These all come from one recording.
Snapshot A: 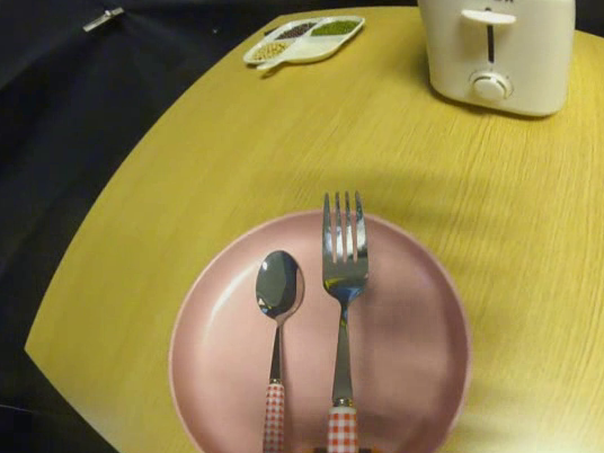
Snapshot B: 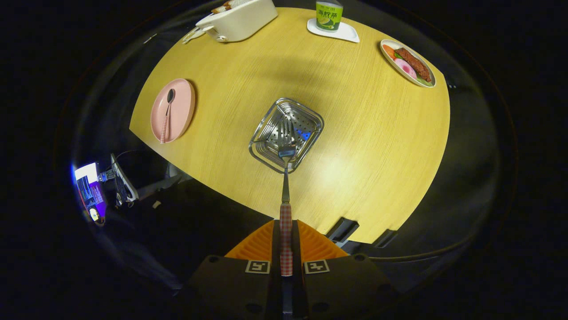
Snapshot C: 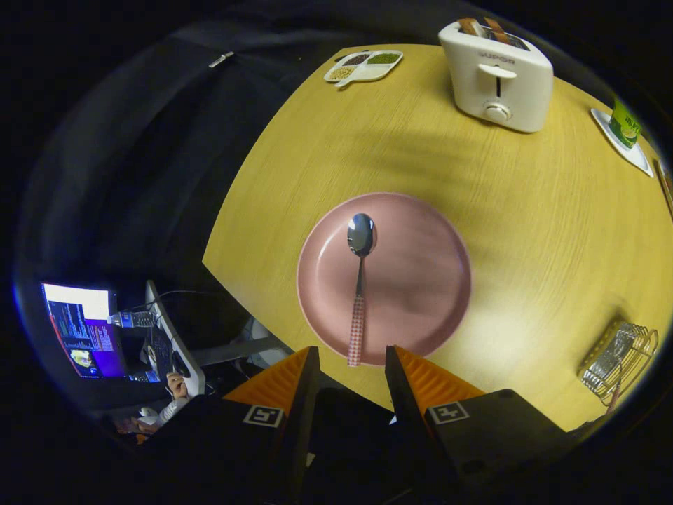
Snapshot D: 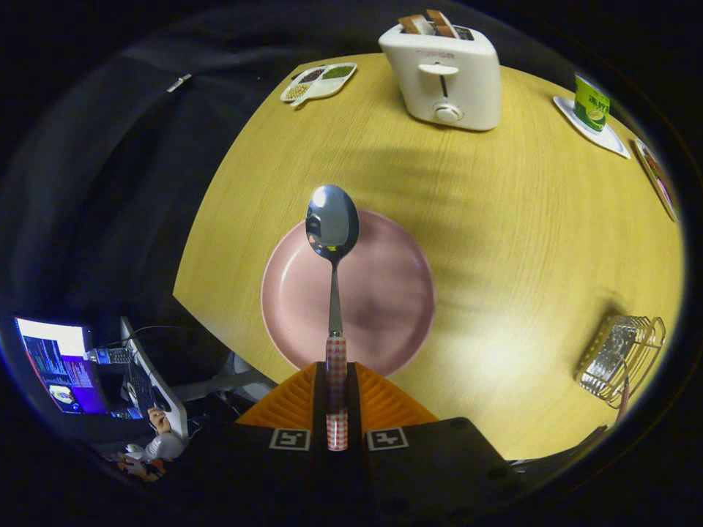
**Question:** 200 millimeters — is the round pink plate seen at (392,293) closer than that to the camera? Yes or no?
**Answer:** no

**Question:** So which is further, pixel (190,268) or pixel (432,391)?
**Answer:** pixel (190,268)

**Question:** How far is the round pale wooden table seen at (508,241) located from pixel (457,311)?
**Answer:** 102 millimeters

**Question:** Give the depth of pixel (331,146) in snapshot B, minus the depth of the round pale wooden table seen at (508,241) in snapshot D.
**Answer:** 60 millimeters

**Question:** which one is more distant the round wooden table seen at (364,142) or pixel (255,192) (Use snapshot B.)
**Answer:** pixel (255,192)

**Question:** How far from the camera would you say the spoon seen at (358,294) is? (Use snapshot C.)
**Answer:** 274 millimeters

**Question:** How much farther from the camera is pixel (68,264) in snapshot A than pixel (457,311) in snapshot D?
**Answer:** 210 millimeters

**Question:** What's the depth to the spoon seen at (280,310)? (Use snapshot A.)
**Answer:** 256 millimeters

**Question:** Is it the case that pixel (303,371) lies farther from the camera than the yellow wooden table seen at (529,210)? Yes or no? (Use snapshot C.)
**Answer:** no

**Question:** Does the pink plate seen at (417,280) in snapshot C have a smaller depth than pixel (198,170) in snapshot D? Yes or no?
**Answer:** yes

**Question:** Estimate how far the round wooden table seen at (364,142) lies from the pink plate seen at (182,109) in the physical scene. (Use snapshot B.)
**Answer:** 473 millimeters

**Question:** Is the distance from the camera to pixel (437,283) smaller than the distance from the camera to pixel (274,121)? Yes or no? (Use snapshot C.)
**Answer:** yes

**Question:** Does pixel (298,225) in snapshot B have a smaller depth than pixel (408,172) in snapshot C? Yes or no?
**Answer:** yes

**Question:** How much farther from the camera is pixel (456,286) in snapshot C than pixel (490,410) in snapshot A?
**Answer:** 48 millimeters

